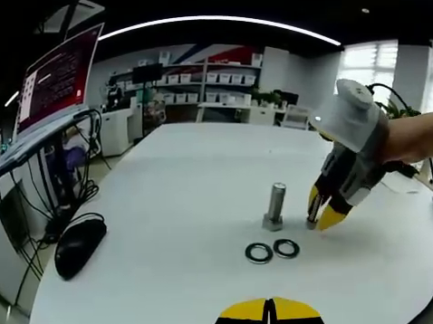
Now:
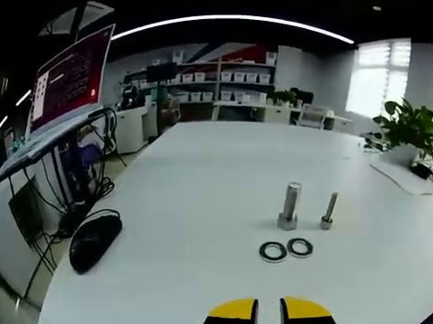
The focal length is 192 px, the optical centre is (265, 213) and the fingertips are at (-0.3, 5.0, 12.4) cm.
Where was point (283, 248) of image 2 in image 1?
[269, 249]
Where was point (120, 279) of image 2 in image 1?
[107, 284]
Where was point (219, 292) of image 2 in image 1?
[207, 297]
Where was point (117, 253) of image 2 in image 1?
[102, 258]
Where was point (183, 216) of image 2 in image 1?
[168, 219]
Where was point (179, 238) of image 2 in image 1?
[164, 241]
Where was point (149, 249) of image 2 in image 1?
[135, 253]
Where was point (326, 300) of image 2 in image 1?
[313, 301]
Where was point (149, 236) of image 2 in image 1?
[134, 240]
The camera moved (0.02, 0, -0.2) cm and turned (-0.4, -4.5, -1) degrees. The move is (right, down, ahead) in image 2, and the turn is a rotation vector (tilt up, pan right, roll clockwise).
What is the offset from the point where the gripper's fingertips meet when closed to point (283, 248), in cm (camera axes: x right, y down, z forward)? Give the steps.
Same point in image 1: (269, 249)
Lens distortion: small
Corrected for the turn = (269, 249) rotated by (0.4, 4.5, 1) degrees = (284, 248)
Shift in x = 284 - 283 = 1 px, too small to triangulate
Depth ≈ 25.2 cm
Right of the camera = (x - centre x) × depth / focal length = (283 - 265) × 25.2 / 192 = 2.4 cm
Down from the camera = (y - centre y) × depth / focal length = (248 - 213) × 25.2 / 192 = 4.6 cm
From the fingertips = (right, down, depth) - fingertips = (2.4, 4.6, 25.2) - (-0.3, 5.0, 12.4) = (2.7, -0.4, 12.8) cm
Between the fingers? no
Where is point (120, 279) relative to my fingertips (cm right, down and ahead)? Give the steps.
Same point in image 1: (107, 284)
Lens distortion: too large to triangulate
Depth ≈ 17.2 cm
Right of the camera ≈ -17.4 cm
Down from the camera ≈ 7.9 cm
From the fingertips = (right, down, depth) - fingertips = (-17.4, 7.9, 17.2) - (-0.3, 5.0, 12.4) = (-17.1, 2.9, 4.8) cm
Between the fingers? no
